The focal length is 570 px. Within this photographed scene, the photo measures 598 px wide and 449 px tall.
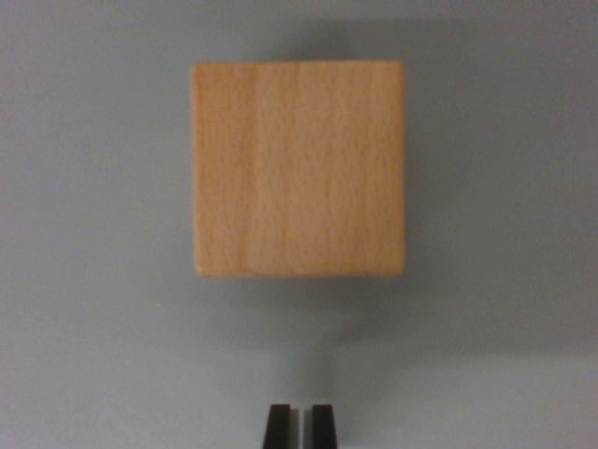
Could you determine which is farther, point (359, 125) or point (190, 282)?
point (190, 282)

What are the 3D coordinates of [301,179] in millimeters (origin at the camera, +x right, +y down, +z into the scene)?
(0, -11, 117)

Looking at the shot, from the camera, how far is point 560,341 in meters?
0.162

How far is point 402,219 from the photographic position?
119mm

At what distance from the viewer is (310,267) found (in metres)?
0.118

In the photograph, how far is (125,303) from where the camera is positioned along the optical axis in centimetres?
16.2

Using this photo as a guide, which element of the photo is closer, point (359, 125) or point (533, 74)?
point (359, 125)

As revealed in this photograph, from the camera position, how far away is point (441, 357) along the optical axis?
0.162m

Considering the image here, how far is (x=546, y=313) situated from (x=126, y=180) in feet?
0.406

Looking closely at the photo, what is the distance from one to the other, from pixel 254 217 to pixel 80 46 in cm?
8.2

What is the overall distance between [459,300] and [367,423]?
4.3 cm

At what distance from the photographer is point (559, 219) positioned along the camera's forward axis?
161 mm

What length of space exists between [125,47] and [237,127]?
0.063 m

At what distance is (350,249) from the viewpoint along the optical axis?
0.118m

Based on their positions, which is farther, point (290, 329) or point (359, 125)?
point (290, 329)

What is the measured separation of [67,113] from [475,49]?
114 millimetres

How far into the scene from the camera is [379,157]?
11.7 cm

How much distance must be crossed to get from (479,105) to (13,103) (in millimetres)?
130

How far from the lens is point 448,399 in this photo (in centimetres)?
16.3

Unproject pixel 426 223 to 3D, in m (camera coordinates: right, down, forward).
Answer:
(0.035, -0.002, 0.161)

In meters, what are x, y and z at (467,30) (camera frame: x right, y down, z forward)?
(0.045, -0.055, 0.159)
